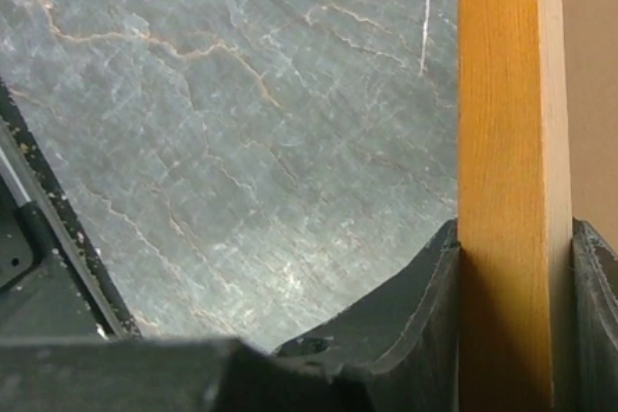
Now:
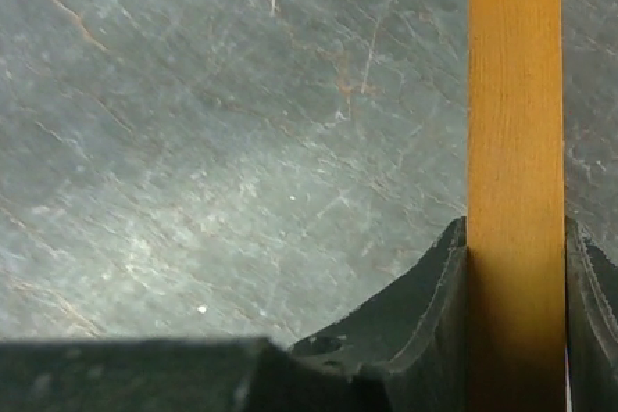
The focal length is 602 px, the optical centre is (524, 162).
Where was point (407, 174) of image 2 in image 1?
hidden
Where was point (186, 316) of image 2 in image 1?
hidden
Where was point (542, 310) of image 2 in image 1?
moved
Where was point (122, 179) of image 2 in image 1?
[284, 223]
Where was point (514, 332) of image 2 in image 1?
moved
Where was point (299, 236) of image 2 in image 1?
hidden
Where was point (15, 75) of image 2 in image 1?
[209, 127]
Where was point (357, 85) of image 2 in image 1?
hidden
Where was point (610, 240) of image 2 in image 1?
out of view
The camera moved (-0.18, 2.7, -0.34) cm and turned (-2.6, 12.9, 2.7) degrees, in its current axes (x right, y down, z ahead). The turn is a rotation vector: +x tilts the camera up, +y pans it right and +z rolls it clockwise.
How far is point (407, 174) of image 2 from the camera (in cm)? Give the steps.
Match in image 1: hidden, so can't triangulate
Depth by eye ≈ 44.8 cm
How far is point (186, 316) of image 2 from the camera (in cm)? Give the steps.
Match in image 1: hidden, so can't triangulate
Depth by eye ≈ 41.2 cm
